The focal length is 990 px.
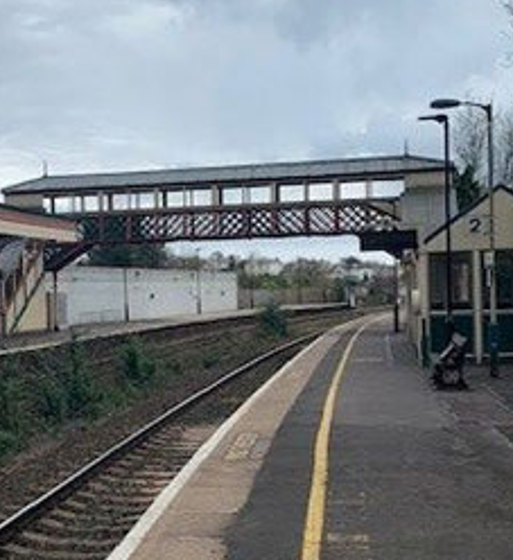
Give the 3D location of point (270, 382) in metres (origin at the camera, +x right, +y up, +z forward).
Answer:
(0.30, -2.43, 23.41)

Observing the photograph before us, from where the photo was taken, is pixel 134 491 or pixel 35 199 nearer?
pixel 134 491

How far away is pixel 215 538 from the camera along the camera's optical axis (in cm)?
861

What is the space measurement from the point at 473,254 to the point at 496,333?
2788 mm

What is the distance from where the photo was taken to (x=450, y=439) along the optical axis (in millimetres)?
14159

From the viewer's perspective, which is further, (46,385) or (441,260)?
(441,260)

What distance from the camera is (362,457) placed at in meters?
12.6

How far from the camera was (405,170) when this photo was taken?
5084cm

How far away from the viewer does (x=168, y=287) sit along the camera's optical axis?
205ft

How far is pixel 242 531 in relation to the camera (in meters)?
8.84

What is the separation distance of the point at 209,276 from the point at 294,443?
57.3 m

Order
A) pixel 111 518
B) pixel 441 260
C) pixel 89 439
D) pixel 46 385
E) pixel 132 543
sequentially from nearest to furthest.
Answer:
pixel 132 543, pixel 111 518, pixel 89 439, pixel 46 385, pixel 441 260

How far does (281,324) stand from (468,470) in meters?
35.5

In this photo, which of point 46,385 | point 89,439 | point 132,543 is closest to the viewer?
point 132,543

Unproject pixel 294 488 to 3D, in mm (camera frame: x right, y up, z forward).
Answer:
(402, -2243, 10638)

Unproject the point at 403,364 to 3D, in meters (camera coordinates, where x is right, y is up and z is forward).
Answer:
(3.91, -2.31, 27.42)

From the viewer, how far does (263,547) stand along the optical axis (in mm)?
8298

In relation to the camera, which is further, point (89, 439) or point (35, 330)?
point (35, 330)

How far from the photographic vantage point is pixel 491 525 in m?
9.22

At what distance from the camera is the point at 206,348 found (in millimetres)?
38162

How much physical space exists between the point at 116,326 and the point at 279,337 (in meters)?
8.74

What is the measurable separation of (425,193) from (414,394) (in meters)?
29.8

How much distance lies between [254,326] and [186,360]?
22062 millimetres
